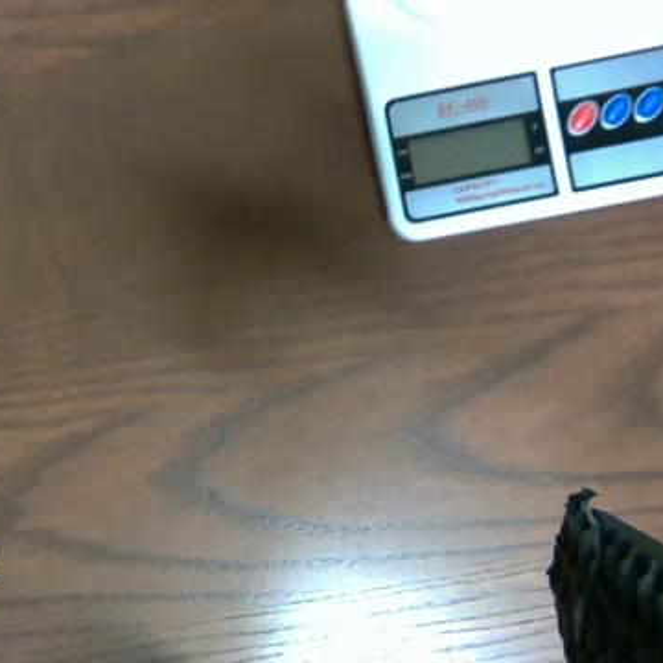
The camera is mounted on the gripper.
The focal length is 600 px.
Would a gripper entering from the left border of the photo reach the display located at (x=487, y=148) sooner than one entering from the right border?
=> no
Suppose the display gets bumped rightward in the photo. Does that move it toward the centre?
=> no
